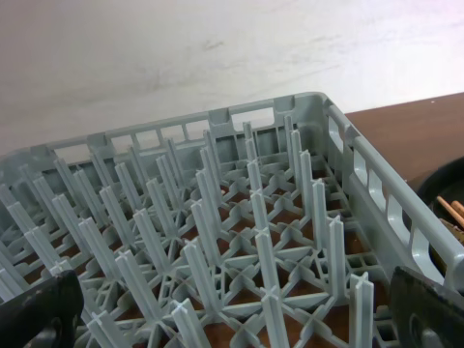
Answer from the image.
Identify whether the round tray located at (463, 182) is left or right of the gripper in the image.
Right
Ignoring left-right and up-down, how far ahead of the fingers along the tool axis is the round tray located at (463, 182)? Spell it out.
Twenty-five centimetres
